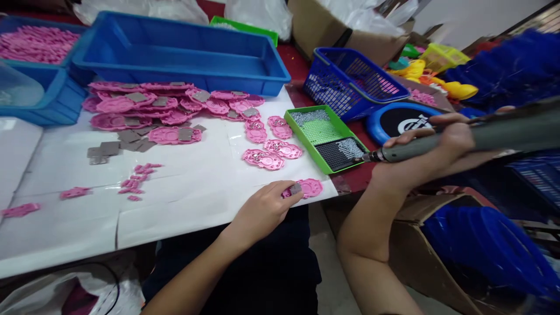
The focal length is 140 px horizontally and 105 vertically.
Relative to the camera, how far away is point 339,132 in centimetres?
40.1

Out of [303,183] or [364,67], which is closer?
[303,183]

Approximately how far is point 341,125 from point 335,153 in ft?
0.401

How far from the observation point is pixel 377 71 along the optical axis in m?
0.397

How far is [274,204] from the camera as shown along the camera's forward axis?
221 mm

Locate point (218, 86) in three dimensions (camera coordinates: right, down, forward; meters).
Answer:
(-0.141, -0.241, 0.355)

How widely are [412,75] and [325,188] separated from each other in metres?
0.862

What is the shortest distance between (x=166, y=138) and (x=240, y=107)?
194 millimetres

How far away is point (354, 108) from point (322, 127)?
98mm

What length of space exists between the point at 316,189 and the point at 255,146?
0.192m

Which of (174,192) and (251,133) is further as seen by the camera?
(251,133)

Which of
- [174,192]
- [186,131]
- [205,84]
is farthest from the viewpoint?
[205,84]

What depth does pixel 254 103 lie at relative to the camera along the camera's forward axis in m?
0.391

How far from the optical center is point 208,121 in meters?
0.337

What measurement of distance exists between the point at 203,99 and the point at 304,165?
30.9 cm

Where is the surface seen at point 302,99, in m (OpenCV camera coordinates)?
(0.095, -0.254, 0.458)

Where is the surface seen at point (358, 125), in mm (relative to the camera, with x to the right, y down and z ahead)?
(285, -143, 465)

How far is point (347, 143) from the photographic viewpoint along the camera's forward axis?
37.1 centimetres

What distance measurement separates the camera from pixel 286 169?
0.321 meters

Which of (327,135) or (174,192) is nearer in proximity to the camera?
(174,192)

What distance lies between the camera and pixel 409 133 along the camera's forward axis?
18.0 cm

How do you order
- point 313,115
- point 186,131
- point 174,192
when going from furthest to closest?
1. point 313,115
2. point 186,131
3. point 174,192

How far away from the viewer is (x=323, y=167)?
323 millimetres
